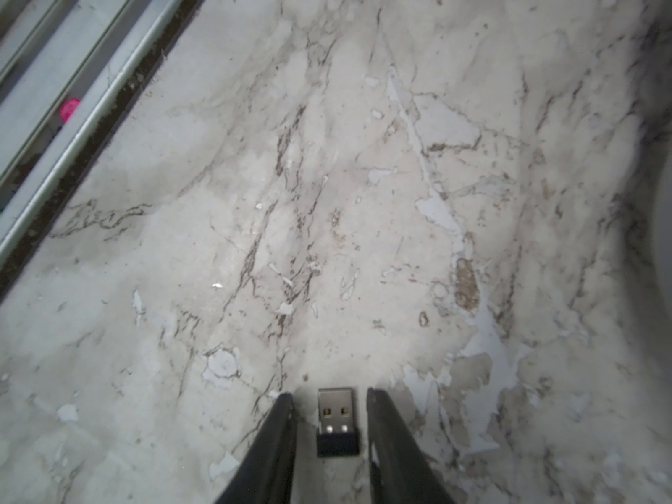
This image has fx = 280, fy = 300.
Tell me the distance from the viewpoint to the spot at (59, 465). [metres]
The spot at (59, 465) sits about 0.095 metres away.

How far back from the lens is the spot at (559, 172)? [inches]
Looks like 4.5 inches.

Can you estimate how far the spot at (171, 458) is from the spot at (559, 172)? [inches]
6.9 inches

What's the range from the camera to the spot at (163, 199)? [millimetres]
Estimated at 112 millimetres.

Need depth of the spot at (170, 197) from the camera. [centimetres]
The spot at (170, 197) sits about 11.2 centimetres away.

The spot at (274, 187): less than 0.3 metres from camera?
Yes

